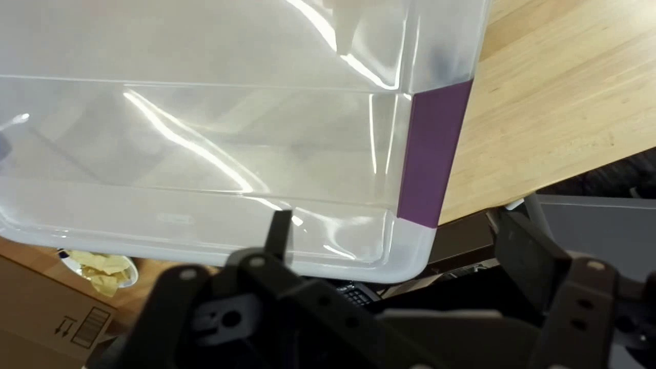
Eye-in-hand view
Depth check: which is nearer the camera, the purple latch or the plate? the purple latch
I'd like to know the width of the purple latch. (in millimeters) 30 millimeters
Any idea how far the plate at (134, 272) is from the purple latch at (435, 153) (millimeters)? 610 millimeters
